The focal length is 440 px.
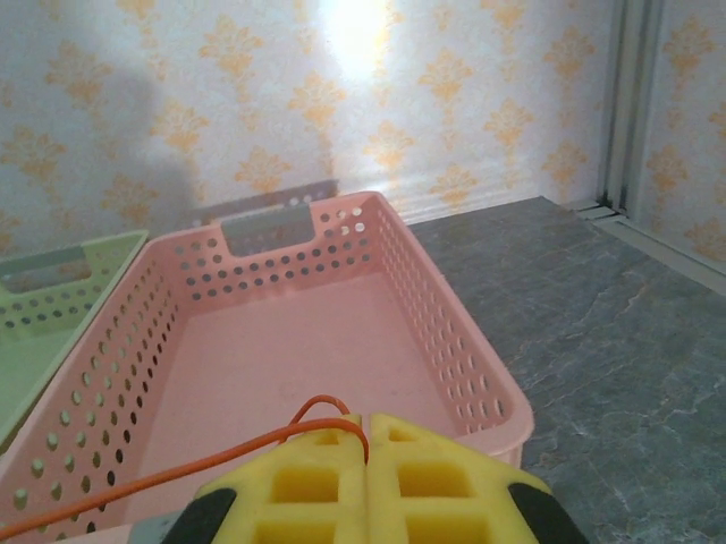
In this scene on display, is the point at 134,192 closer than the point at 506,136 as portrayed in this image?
Yes

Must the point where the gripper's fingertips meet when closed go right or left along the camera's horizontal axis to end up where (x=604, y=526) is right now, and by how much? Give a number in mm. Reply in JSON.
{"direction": "right", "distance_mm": 108}

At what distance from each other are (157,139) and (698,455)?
0.50 m

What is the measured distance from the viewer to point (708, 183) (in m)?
0.44

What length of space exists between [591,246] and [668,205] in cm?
15.4

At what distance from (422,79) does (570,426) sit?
370 millimetres

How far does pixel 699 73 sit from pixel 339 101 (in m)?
0.35

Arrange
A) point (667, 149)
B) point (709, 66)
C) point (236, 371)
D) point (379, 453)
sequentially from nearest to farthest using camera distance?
point (379, 453), point (236, 371), point (709, 66), point (667, 149)

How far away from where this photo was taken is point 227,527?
5.6cm

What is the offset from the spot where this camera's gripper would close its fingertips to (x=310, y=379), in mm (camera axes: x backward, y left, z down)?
(-222, 41, 44)

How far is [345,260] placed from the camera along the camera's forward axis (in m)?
0.42

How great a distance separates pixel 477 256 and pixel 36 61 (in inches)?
17.66

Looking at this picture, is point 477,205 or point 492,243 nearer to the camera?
point 492,243

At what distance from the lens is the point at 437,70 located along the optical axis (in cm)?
47.0

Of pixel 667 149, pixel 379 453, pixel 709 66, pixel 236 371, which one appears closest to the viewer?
pixel 379 453

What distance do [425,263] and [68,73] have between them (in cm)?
38.6

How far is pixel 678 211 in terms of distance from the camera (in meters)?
0.49

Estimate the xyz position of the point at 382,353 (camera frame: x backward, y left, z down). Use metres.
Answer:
(-0.329, -0.011, 0.063)

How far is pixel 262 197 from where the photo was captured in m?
0.49

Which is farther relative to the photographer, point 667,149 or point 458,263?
point 667,149

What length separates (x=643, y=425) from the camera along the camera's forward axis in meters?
0.24

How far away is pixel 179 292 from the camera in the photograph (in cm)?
40.6

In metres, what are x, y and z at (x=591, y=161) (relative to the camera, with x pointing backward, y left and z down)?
(-0.552, -0.280, -0.134)

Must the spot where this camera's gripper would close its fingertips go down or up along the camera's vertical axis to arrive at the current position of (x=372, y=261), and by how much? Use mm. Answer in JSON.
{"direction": "up", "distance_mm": 42}

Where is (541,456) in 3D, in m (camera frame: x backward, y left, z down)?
(-0.237, -0.094, 0.101)

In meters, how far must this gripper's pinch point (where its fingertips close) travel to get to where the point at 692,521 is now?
0.20

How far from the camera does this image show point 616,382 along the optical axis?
0.898 ft
